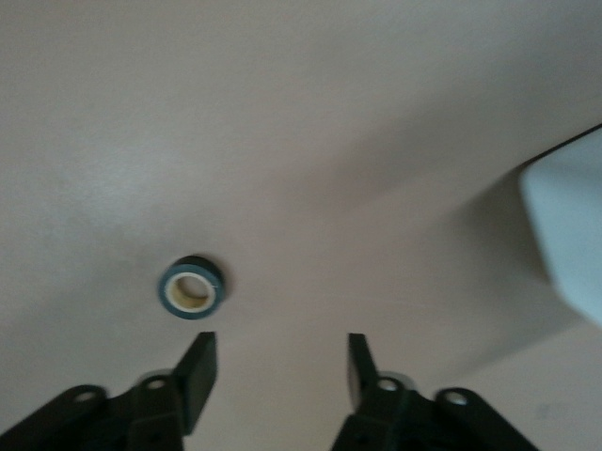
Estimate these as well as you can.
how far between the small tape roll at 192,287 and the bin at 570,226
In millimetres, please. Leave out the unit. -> 298
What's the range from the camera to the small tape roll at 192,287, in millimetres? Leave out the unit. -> 317
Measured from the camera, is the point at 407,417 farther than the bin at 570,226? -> no
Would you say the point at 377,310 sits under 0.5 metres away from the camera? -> yes
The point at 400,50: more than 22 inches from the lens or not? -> no
